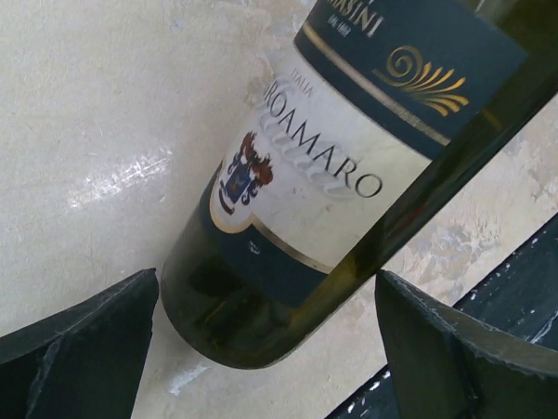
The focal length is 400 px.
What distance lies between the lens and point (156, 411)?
0.635ft

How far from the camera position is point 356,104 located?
0.340 feet

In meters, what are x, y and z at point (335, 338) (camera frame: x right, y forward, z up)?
(0.035, 0.241, -0.078)

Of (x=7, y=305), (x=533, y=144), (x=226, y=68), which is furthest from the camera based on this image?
(x=533, y=144)

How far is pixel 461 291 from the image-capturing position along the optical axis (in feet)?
0.953

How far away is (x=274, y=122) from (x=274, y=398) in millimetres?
165

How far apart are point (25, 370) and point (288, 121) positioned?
0.278 ft

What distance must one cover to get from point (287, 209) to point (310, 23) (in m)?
0.054

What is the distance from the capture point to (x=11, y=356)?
74mm

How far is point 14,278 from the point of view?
0.175m

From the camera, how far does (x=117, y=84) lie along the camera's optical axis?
0.666 ft

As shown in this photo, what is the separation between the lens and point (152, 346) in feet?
0.643

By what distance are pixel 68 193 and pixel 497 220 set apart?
0.995 ft

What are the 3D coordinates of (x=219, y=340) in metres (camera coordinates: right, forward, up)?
(-0.022, 0.148, -0.049)

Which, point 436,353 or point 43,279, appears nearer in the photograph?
point 436,353

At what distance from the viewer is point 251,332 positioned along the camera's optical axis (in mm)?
143

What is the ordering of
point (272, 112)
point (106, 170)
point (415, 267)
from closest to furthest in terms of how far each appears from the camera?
1. point (272, 112)
2. point (106, 170)
3. point (415, 267)

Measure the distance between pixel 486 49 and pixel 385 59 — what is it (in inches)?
0.89

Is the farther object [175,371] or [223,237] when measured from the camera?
[175,371]

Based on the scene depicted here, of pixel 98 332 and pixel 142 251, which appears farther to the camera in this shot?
pixel 142 251

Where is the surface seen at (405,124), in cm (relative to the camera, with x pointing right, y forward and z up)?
(3.2, 10.1, 2.1)

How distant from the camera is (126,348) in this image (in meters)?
0.118

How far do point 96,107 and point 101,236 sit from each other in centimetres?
6.4
